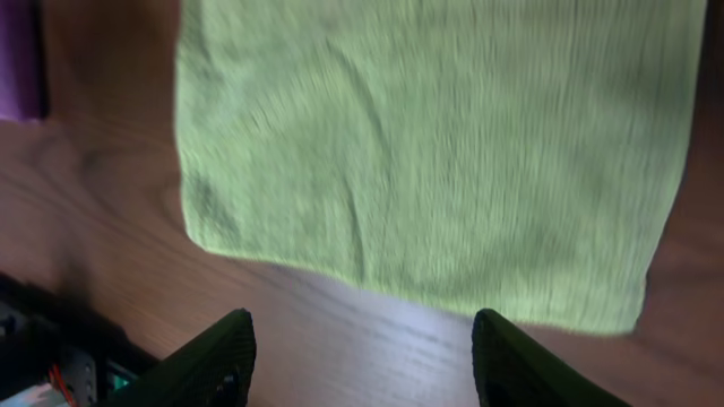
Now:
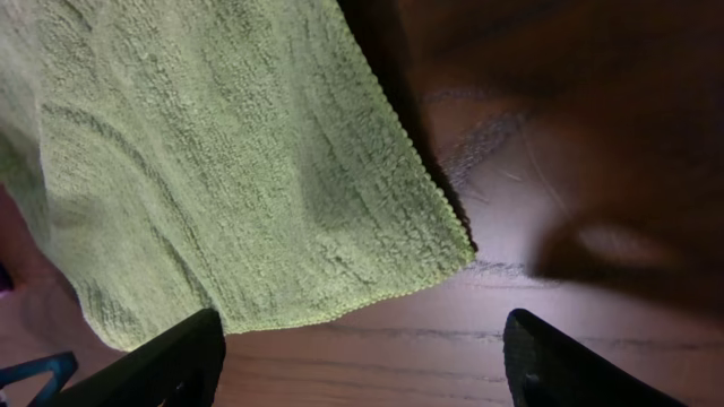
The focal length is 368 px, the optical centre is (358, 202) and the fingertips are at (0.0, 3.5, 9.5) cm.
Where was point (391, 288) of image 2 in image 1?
[565, 321]
